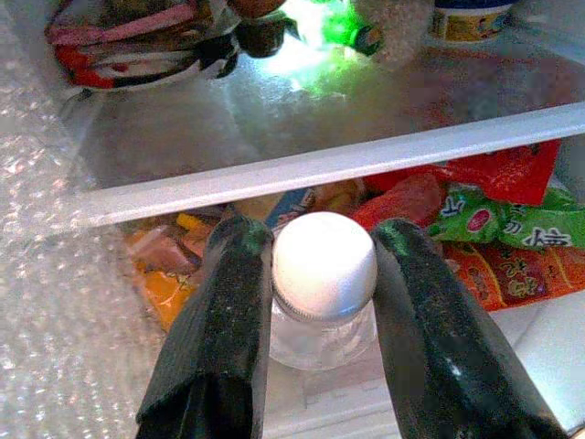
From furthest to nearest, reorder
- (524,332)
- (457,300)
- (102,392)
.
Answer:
1. (524,332)
2. (102,392)
3. (457,300)

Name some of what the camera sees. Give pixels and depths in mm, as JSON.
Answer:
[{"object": "white screw lid", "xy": [322, 283], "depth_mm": 85}]

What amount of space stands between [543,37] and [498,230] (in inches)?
8.65

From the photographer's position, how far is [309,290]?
8.5 cm

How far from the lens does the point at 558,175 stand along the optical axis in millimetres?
405

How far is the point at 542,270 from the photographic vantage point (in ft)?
1.381

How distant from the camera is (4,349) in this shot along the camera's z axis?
0.408ft

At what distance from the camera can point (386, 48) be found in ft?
1.400

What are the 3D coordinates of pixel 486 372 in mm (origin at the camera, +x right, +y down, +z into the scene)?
(29, 24, 56)

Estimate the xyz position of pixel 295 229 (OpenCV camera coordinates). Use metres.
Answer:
(0.000, 0.003, 0.093)

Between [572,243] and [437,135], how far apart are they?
199mm

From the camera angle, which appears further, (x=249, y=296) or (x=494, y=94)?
(x=494, y=94)

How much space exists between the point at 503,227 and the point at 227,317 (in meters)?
0.414

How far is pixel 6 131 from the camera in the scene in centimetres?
13.5

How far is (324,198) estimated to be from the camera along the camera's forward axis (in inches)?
16.23

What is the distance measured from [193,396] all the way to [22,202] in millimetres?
125

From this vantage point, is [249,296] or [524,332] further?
[524,332]

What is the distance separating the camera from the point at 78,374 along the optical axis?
0.490ft
